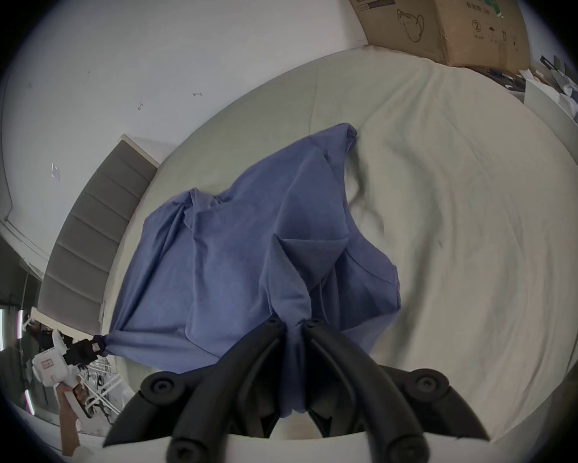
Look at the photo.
Depth reading at the point at (417,358)? Roughly is fine. Say it as you would aloud.
Eight centimetres

Checking: how far is the point at (181,129) from my camera right now? Roughly is fine. Say it as you would aloud.
Ninety-one centimetres

Need depth of the point at (299,251) from the camera. Roughly is fine. Say it as you would aloud.
Thirteen centimetres

Tell me how far into the scene the point at (219,144) sits, measured from the camera. Roughly is fine. Say it as you would aloud.
Forty-five centimetres

What's the distance from my viewpoint to the point at (228,153)? Roughly is fine. Say it as you would aloud.
Thirty-seven centimetres

What is the distance between the camera and the point at (181,149)? Roughly is fine. Say it as you would aloud.
Eighty centimetres

